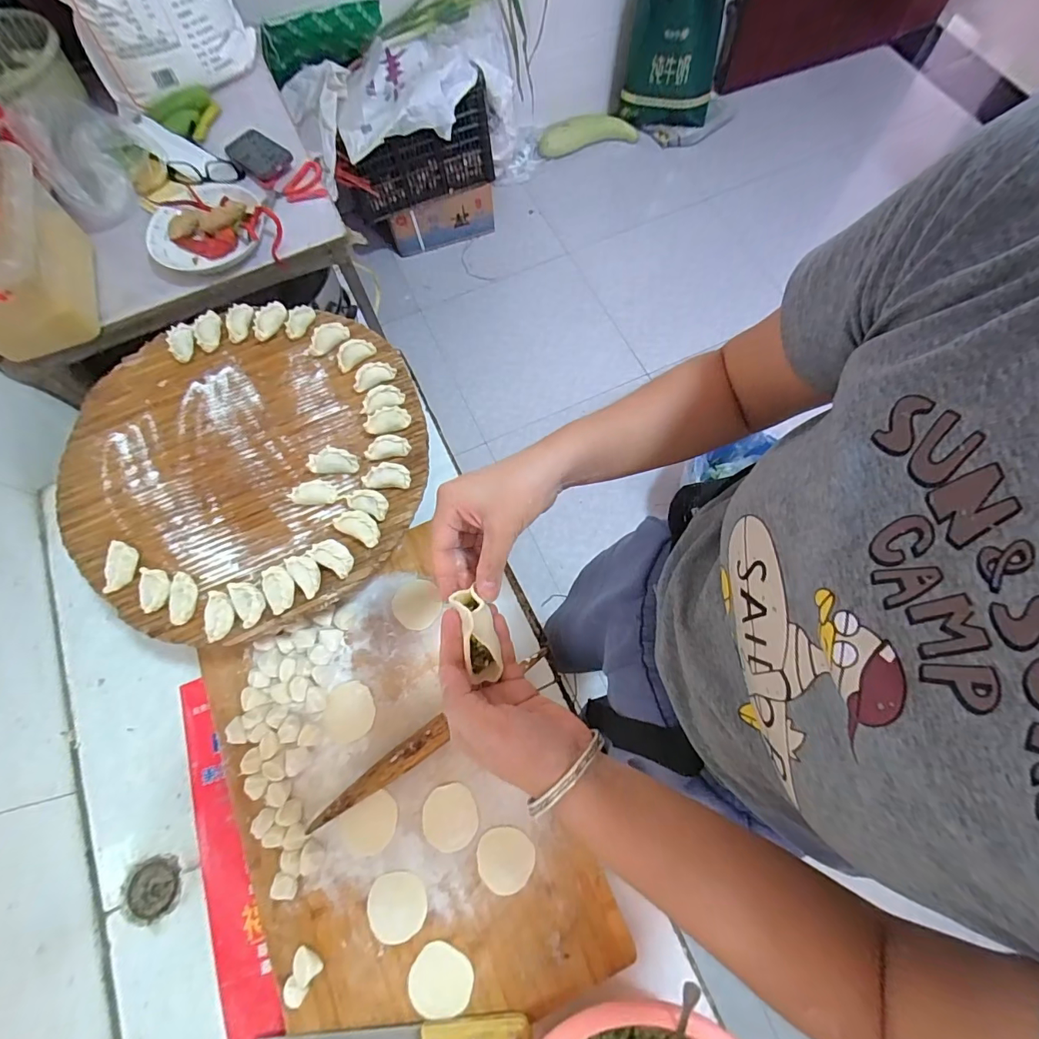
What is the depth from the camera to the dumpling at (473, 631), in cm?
33.2
